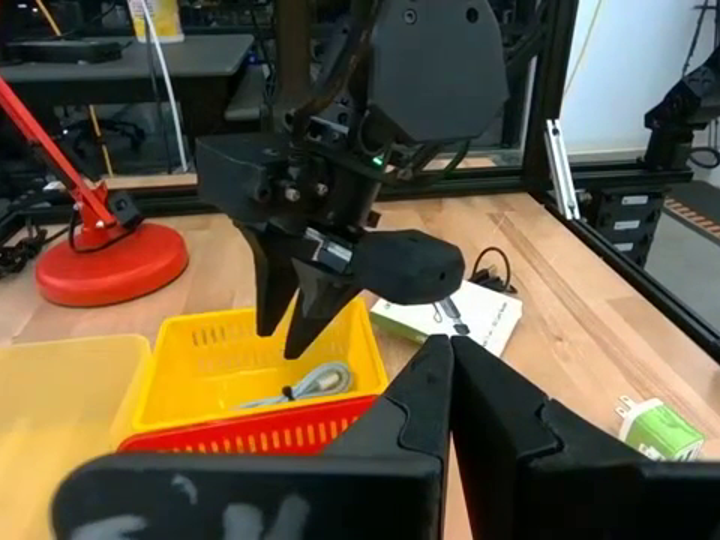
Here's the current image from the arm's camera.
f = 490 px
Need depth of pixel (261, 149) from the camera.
Roughly 24.6 cm.
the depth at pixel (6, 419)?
Looks like 36.1 cm.
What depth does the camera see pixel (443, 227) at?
Maybe 64.5 cm.
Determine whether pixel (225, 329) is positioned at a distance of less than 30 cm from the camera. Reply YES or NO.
NO
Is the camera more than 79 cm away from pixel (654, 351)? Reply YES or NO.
NO
